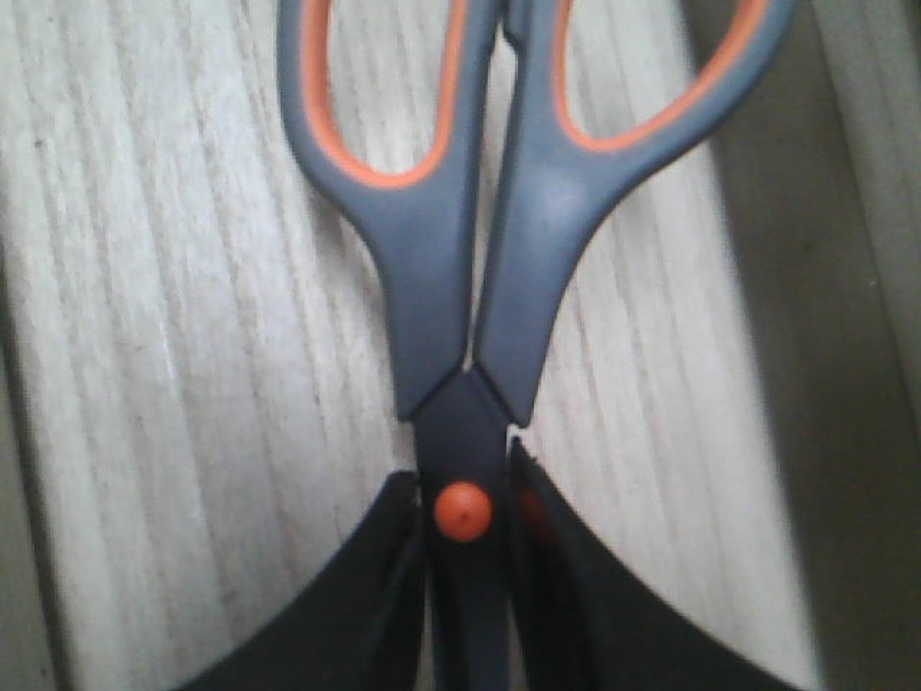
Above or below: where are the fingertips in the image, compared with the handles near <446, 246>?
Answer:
below
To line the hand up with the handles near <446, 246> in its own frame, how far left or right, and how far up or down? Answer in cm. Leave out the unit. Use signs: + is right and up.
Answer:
-0.4, 4.5
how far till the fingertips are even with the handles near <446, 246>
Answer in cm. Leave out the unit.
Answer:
0.5
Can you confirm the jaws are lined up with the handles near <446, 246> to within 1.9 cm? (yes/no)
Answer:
no
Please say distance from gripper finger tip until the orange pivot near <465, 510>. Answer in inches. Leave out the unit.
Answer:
0.5
